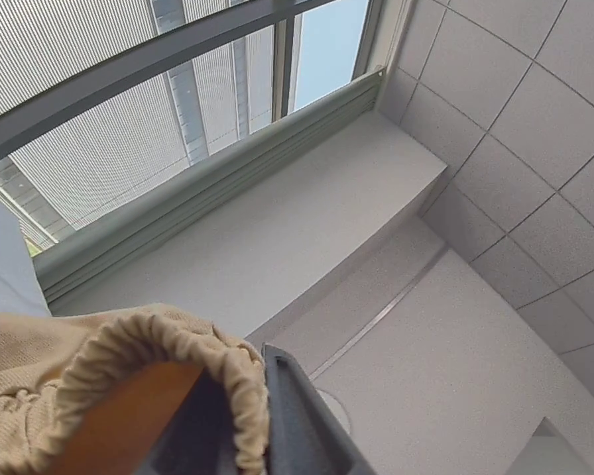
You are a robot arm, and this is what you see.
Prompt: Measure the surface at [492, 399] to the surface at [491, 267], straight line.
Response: 108 cm

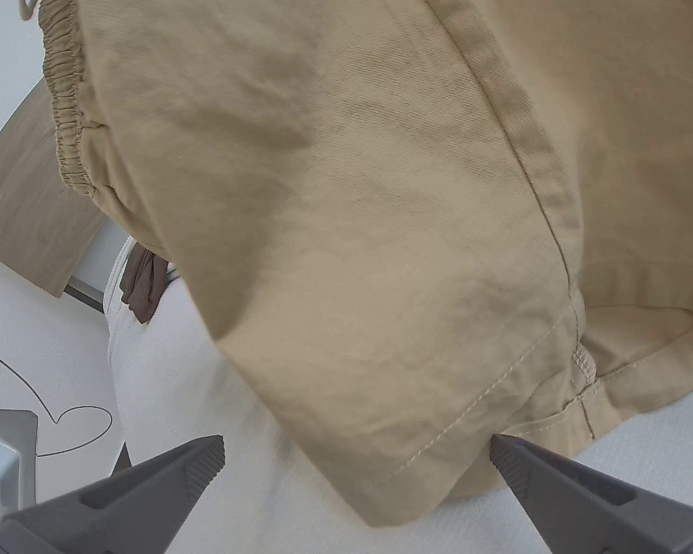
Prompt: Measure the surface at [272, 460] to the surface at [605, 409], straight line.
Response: 17 cm

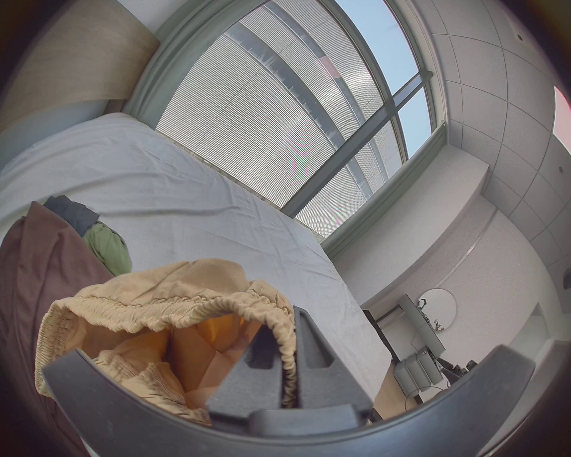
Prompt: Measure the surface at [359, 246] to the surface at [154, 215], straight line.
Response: 218 cm

